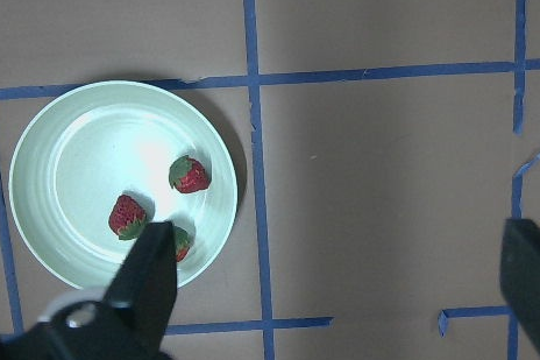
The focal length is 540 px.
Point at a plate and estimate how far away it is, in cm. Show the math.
Pixel: (68, 163)
Edges: (8, 186), (236, 181)
Apparent size = sqrt((236 - 8)**2 + (186 - 181)**2) = 228 px
Actual size ~ 19.7 cm
Depth = focal length * actual size / apparent size = 540 * 19.7 / 228 = 46.7 cm
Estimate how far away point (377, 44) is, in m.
0.48
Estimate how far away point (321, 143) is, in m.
0.49
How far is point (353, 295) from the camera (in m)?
0.52
